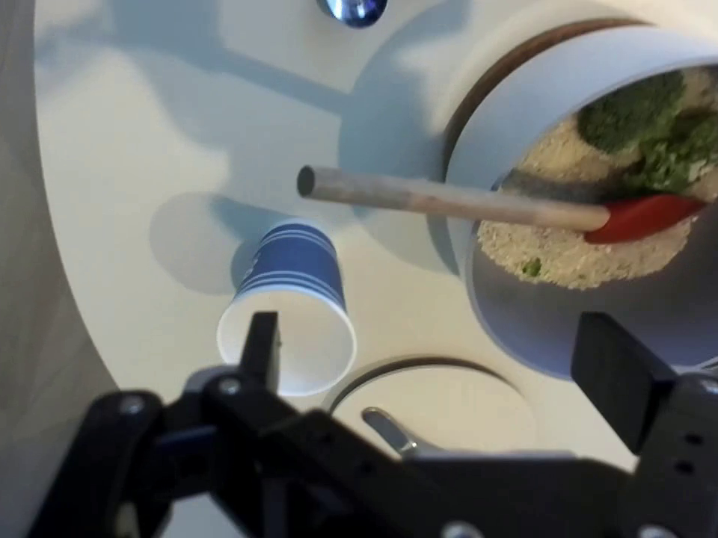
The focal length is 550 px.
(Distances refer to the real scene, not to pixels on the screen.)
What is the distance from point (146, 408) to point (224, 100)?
30.4cm

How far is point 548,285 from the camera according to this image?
436 mm

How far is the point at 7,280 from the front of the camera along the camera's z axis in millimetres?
1360

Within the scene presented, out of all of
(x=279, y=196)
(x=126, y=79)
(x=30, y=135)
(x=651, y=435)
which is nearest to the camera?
(x=651, y=435)

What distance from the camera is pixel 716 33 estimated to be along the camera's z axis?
35.6 centimetres

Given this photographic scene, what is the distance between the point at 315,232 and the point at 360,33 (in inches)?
5.64

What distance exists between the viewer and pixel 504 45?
14.05 inches

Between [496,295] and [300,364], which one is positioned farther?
[496,295]

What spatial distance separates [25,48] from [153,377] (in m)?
0.910

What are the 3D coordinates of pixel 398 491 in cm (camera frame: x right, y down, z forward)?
(0.5, 3.1, 7.8)

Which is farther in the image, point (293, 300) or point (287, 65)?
point (287, 65)

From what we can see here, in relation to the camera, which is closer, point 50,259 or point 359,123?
point 359,123

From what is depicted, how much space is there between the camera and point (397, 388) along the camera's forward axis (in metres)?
0.523

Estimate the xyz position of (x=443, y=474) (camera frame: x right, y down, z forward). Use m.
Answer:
(0.014, 0.035, 0.093)

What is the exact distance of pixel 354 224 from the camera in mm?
429

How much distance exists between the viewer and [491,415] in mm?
551

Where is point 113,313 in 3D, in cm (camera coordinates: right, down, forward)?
(-21.4, 3.9, 46.6)

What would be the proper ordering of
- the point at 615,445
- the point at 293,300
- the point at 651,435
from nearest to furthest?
the point at 651,435 < the point at 293,300 < the point at 615,445

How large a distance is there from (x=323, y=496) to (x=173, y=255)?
384 mm

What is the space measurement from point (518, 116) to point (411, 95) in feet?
0.301

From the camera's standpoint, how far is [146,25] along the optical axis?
339 millimetres

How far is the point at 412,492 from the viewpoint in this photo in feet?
0.253

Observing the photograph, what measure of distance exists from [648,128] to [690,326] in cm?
13.6
